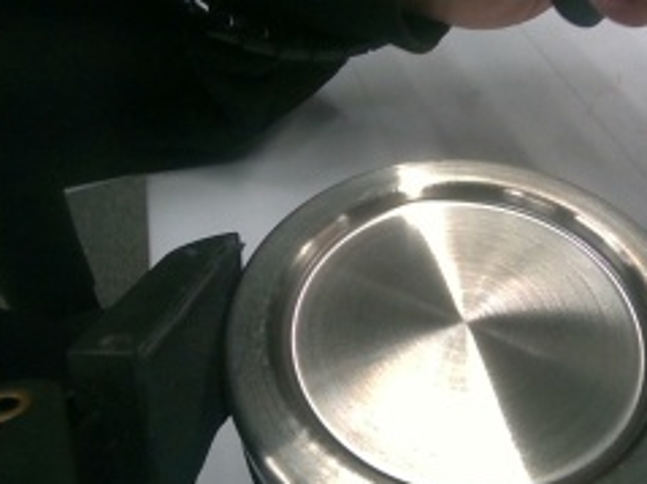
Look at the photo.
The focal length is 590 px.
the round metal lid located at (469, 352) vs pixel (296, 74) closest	The round metal lid located at (469, 352).
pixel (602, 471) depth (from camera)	6.4 cm.
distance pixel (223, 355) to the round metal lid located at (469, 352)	3.3 cm.
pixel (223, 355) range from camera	8.1 cm.
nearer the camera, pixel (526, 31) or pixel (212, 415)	Pixel (212, 415).
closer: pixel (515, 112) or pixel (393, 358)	Pixel (393, 358).
